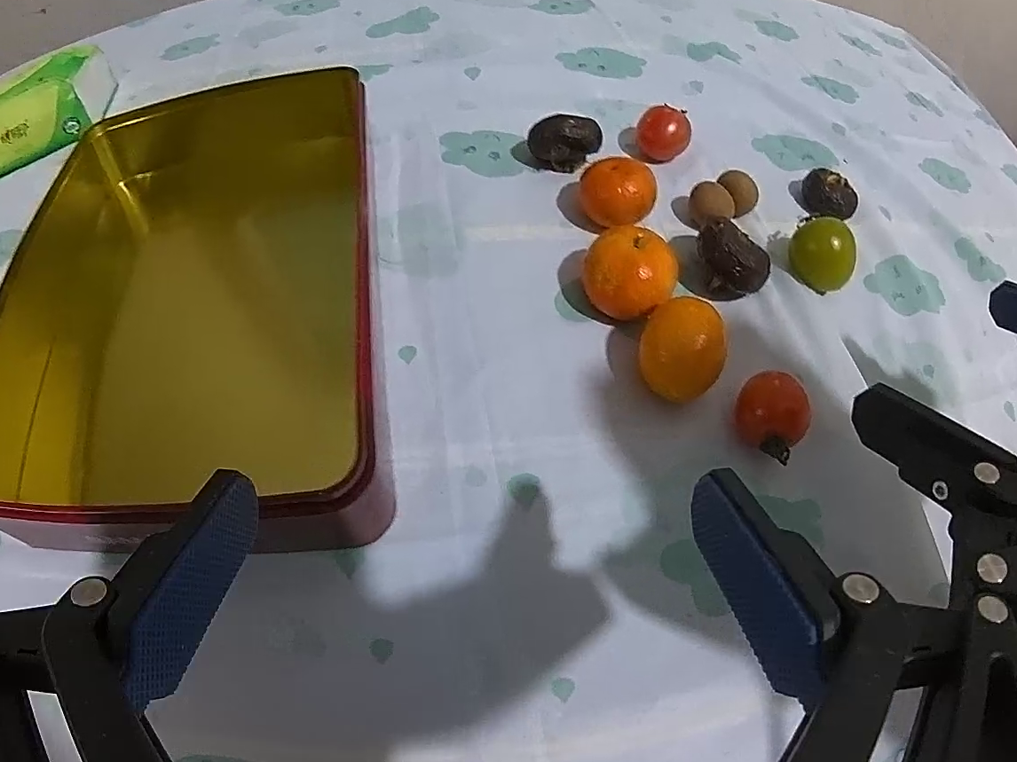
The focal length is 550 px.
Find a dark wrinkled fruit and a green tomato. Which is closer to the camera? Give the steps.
Dark wrinkled fruit: pixel (560, 143), depth ~ 27.1 cm
Green tomato: pixel (822, 247), depth ~ 22.3 cm
Compare the depths: 22.3 < 27.1
Closer to the camera: green tomato
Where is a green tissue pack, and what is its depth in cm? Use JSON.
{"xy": [37, 107], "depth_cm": 29.5}
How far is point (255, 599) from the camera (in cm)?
15.9
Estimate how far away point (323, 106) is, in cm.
28.8
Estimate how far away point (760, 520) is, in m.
0.08
